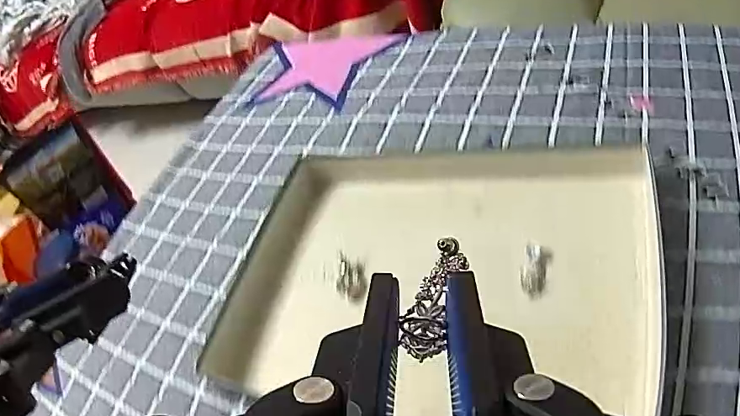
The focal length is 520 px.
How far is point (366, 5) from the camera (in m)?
1.02
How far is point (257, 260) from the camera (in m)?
0.38
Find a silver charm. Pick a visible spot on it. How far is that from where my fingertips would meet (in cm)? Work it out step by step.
Where the fingertips would meet: at (421, 305), depth: about 12.9 cm
Silver charm: at (536, 260), depth: about 33.1 cm
Ahead = object depth - fingertip depth = 33.1 - 12.9 = 20.2 cm
Right of the fingertips: about 7.7 cm
Down from the fingertips: about 2.8 cm
Total distance = sqrt(ahead^2 + right^2 + down^2) = sqrt(20.2^2 + 7.7^2 + 2.8^2) = 21.8 cm
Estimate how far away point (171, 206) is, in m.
0.51
